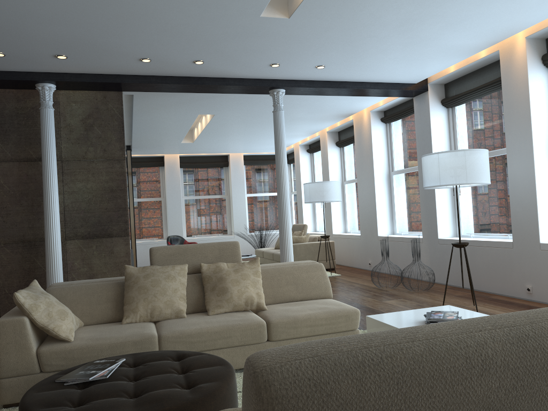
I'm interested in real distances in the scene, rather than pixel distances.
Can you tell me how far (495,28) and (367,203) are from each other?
4494mm

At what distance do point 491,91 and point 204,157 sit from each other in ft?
28.8

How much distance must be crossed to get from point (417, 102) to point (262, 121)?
302 centimetres

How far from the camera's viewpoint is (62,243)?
5.96 metres

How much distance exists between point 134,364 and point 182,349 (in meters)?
0.64

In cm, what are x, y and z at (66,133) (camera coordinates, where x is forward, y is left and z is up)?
(602, 263, 91)

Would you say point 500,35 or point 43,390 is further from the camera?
point 500,35

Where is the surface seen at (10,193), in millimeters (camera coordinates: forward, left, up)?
(5813, 3222, 147)

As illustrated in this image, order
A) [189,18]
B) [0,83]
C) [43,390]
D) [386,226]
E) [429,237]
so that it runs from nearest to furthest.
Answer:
[43,390] → [189,18] → [0,83] → [429,237] → [386,226]

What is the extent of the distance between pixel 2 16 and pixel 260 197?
1031cm

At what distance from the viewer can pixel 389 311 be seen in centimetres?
534

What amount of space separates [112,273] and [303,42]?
370 centimetres

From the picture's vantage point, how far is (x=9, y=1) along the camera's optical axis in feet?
12.5

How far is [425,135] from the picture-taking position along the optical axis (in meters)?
7.24

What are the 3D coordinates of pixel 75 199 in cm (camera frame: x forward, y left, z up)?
(603, 252, 8)

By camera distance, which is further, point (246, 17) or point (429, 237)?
point (429, 237)

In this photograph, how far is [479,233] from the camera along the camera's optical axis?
6.63 metres

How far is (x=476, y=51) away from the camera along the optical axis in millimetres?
5731

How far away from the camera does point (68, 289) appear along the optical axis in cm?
374

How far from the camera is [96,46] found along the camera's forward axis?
193 inches

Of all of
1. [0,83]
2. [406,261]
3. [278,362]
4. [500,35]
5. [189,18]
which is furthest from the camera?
[406,261]

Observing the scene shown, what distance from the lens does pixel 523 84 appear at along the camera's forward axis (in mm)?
5420
